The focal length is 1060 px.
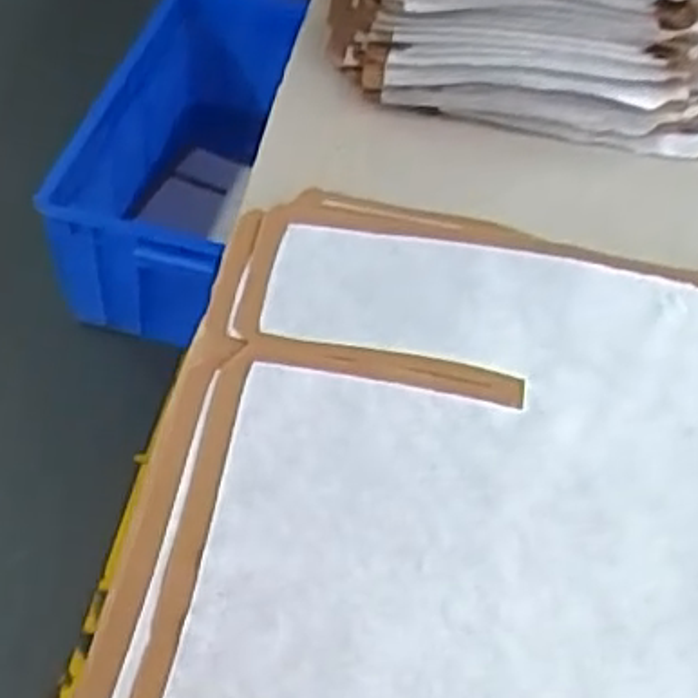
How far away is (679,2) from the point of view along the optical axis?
0.47 metres

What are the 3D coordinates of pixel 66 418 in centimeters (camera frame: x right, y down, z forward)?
(-62.4, 15.4, 226.7)

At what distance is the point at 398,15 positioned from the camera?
18.69 inches

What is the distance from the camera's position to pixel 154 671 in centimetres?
28.6

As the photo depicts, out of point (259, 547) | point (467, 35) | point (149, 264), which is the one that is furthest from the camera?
point (149, 264)

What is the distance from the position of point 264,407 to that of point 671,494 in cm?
13.1

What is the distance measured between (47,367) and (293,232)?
1.92 m

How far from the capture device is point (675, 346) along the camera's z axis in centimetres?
38.5

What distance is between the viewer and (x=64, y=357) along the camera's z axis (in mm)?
2186

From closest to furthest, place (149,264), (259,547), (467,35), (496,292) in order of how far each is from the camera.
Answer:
1. (259,547)
2. (496,292)
3. (467,35)
4. (149,264)

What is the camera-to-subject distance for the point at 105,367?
2182 millimetres

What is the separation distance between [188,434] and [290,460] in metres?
0.04

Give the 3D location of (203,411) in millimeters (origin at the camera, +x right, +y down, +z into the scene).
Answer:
(-48, 21, 342)

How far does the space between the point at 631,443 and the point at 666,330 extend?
0.185 feet

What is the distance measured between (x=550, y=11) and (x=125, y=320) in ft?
2.98

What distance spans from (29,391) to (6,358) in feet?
0.28

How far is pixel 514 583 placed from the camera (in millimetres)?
315

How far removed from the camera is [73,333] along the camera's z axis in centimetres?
216.0

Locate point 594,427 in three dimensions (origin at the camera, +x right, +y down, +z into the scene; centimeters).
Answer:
(7.9, 2.7, 35.5)

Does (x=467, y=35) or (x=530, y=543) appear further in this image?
(x=467, y=35)

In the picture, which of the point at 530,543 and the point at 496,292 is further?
the point at 496,292

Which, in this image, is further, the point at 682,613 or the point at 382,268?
the point at 382,268

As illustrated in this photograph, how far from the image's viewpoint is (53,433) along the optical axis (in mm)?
2284
